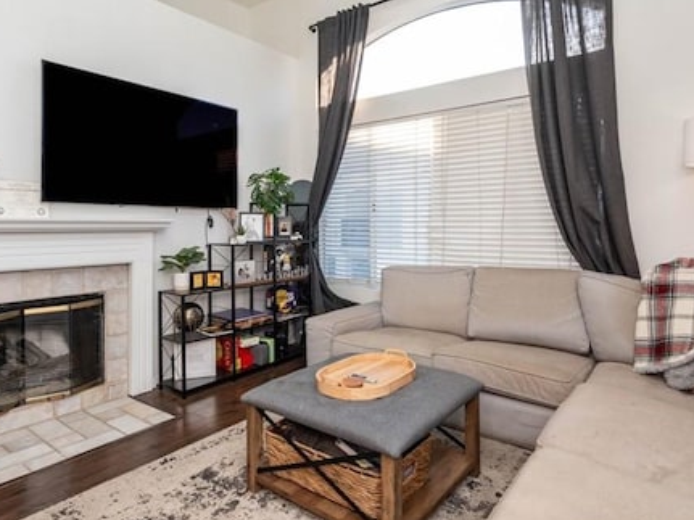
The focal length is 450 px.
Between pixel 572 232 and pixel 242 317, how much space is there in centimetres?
226

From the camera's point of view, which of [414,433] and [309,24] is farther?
[309,24]

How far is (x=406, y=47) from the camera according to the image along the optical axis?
11.7 feet

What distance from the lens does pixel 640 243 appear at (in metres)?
2.62

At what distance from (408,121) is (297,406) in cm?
252

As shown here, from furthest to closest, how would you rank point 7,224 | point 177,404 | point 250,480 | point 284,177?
point 284,177, point 177,404, point 7,224, point 250,480

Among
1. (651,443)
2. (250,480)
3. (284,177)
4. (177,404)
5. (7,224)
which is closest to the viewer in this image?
(651,443)

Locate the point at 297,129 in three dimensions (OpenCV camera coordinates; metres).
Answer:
(-0.47, -1.23, 4.14)

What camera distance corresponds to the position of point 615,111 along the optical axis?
2.57 meters

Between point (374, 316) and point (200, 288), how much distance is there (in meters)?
1.19

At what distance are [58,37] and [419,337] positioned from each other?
2791mm

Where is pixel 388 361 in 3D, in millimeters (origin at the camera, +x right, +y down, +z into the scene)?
(189, 455, 2096)

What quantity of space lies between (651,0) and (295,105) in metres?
2.74

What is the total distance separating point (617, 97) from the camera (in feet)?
8.57

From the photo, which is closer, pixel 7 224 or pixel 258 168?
pixel 7 224

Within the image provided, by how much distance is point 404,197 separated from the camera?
3555 millimetres

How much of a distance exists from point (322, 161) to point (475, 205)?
4.40 ft

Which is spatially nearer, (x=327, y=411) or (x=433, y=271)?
(x=327, y=411)

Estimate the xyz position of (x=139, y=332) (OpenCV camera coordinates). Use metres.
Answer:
(-1.37, 0.47, 2.98)

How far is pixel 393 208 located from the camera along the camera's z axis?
362 cm

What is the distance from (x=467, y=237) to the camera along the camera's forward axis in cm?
327

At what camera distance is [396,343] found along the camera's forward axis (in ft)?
8.66

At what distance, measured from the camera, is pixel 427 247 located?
3.47 m
